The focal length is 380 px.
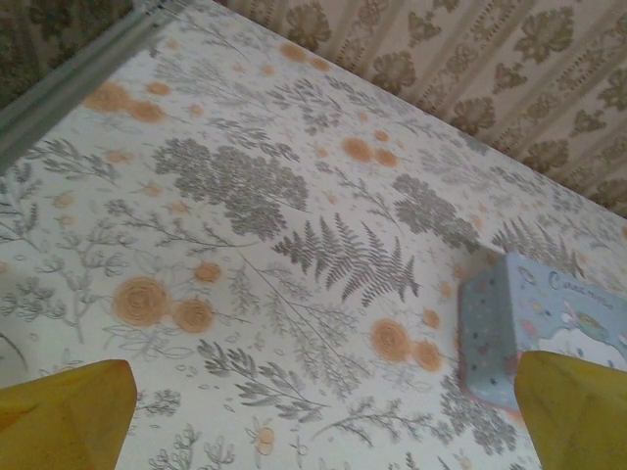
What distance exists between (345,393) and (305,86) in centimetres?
38.2

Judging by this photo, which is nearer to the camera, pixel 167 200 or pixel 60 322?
pixel 60 322

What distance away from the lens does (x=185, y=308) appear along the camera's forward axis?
300 mm

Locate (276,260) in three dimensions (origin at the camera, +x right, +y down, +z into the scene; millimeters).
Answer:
(-37, 23, 353)

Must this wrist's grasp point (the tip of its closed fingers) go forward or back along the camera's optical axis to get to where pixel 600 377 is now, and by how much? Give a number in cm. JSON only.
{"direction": "back", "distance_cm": 1.9}

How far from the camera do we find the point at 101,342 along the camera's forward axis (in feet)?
0.88

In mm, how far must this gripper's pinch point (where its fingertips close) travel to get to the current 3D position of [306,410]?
224

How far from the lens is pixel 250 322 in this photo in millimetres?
314

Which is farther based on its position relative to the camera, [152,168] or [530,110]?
[530,110]

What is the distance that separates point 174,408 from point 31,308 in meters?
0.12

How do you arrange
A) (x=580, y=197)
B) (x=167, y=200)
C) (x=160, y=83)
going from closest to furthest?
(x=167, y=200)
(x=160, y=83)
(x=580, y=197)

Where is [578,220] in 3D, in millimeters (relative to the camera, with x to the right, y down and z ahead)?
(407, -23, 587)

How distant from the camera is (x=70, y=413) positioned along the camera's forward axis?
7.2 cm

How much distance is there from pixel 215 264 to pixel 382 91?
38.8 centimetres

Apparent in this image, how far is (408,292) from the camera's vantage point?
0.39 m

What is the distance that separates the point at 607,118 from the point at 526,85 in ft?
0.43

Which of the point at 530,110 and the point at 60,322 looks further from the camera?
the point at 530,110

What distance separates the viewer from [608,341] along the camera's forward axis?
1.149 ft

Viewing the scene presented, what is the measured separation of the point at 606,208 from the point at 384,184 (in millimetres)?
466

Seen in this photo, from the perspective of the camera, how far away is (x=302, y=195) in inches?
16.00

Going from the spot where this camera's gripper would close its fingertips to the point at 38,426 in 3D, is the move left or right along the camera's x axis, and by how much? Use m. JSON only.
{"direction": "left", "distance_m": 0.050}

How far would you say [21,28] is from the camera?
1.208 feet

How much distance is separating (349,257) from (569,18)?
0.41 metres

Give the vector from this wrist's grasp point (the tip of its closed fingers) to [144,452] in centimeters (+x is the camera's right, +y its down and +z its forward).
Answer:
(-11.3, 10.6, 15.0)

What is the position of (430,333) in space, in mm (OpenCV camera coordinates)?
(112, 96, 375)

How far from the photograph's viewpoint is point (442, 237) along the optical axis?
45.2 centimetres

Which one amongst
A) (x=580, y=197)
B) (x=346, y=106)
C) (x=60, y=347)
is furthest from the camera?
(x=580, y=197)
